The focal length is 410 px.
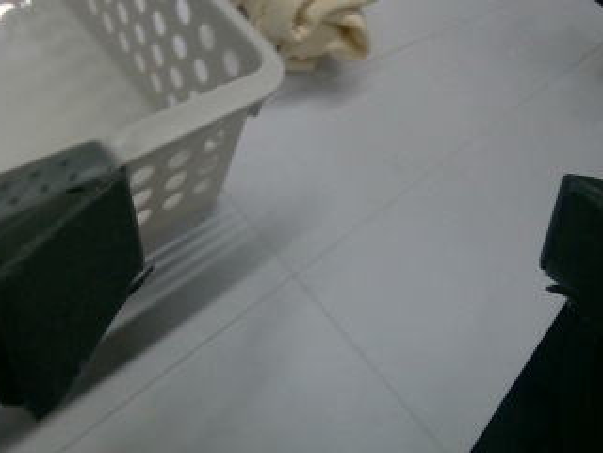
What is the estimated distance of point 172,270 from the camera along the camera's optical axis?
0.587 ft

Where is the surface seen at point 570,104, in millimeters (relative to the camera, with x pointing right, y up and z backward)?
(235, 106, -348)

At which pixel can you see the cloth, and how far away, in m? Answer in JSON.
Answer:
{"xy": [321, 29], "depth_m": 0.230}

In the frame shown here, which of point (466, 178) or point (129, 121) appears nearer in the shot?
point (129, 121)

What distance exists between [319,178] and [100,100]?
119 mm

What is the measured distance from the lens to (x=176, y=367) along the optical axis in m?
0.160

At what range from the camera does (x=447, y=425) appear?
0.581 ft

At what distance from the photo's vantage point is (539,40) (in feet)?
1.283

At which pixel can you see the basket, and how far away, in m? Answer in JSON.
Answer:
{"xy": [200, 57], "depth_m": 0.165}

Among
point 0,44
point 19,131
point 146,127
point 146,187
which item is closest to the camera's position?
point 146,127

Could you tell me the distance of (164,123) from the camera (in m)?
0.113

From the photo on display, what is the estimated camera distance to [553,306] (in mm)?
229

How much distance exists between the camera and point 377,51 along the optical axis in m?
0.303

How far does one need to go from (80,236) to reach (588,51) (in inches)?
20.14

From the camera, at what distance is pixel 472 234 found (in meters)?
0.238

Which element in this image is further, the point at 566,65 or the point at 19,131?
the point at 566,65

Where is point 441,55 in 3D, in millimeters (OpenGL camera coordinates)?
(113, 138, -326)

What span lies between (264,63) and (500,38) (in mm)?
328
